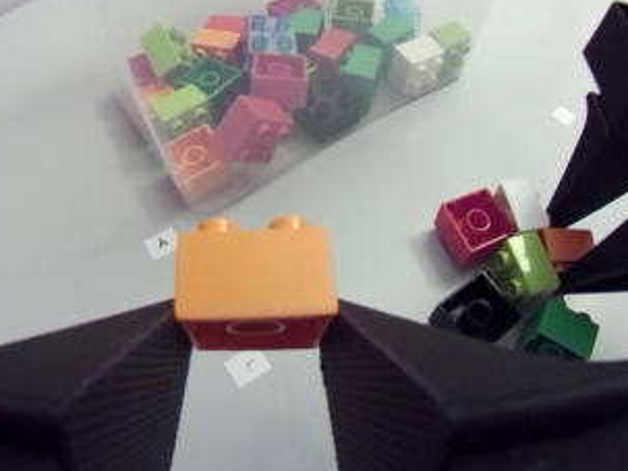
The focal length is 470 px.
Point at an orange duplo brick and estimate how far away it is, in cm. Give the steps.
Position in the image: (255, 279)
Edge pixels: (175, 283), (332, 283)
Span in pixels = 332 - 175 = 157 px
Real span ~ 3.1 cm
Depth = focal length * real span / span in pixels = 470 * 3.1 / 157 = 9.3 cm
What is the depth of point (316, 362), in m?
0.21
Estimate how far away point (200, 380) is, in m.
0.21
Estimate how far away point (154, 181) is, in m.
0.28
